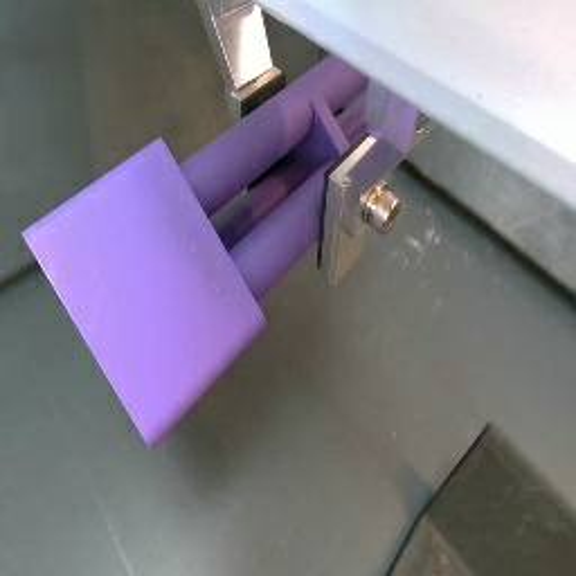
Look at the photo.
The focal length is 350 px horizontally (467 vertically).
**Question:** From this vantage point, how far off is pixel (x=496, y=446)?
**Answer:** It's 13.7 centimeters away.

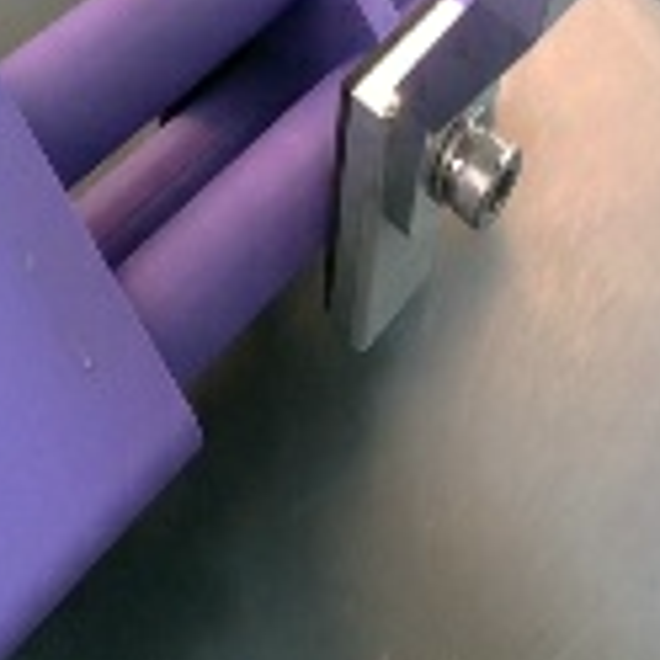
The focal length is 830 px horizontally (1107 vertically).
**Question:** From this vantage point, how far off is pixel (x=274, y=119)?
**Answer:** It's 15.1 centimeters away.

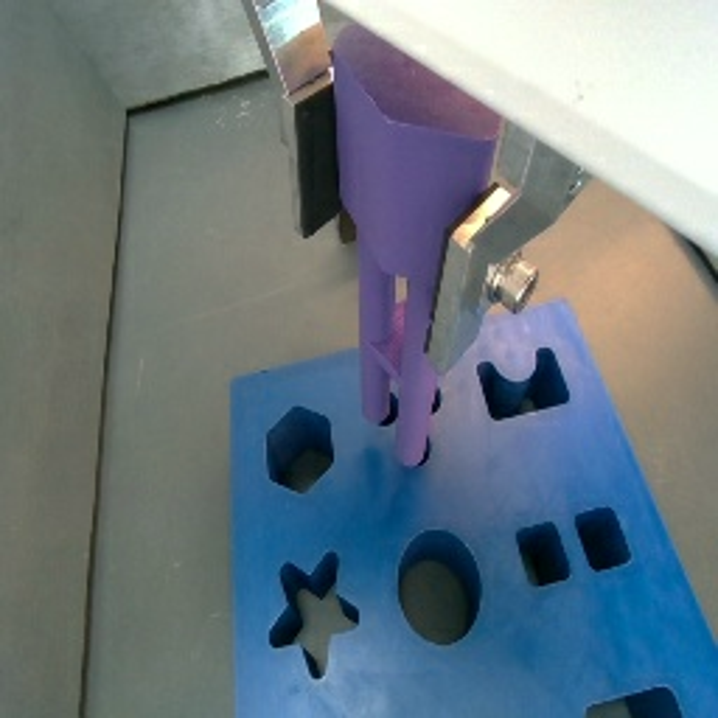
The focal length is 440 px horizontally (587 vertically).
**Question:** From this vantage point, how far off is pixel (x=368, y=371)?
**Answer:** It's 22.6 centimeters away.

